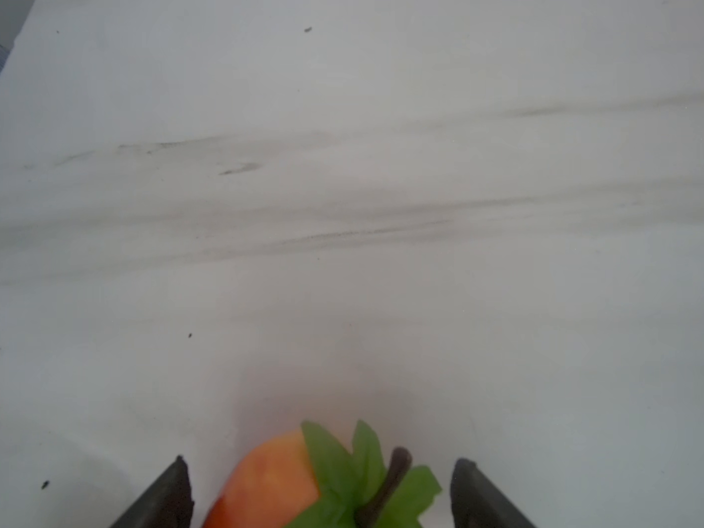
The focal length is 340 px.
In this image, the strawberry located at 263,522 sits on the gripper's left.
